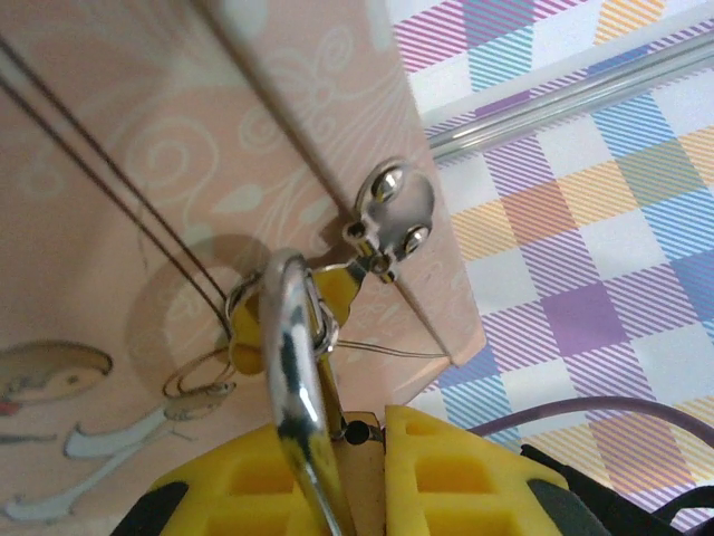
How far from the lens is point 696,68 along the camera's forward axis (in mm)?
656

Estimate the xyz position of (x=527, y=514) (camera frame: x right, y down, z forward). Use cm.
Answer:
(2.3, 3.2, 5.7)

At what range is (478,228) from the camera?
2.293 ft

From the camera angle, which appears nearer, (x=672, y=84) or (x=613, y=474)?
(x=613, y=474)

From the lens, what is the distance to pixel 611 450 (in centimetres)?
55.0

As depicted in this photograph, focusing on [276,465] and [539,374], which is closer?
[276,465]

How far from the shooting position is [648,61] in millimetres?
657

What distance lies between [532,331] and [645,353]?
140 mm

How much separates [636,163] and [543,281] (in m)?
0.23

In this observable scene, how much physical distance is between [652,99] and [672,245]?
0.24 m

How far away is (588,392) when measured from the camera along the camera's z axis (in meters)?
0.58

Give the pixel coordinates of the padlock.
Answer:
(288, 345)

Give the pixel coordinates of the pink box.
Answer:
(134,145)

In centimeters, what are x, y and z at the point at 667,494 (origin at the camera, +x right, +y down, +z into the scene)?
(37.9, 26.9, 51.9)

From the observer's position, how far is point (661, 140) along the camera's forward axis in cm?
64.8

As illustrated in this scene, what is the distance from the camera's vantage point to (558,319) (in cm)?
61.8

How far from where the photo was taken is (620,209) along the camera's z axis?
63.7cm

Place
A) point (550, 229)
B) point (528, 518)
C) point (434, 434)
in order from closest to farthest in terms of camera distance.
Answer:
1. point (528, 518)
2. point (434, 434)
3. point (550, 229)
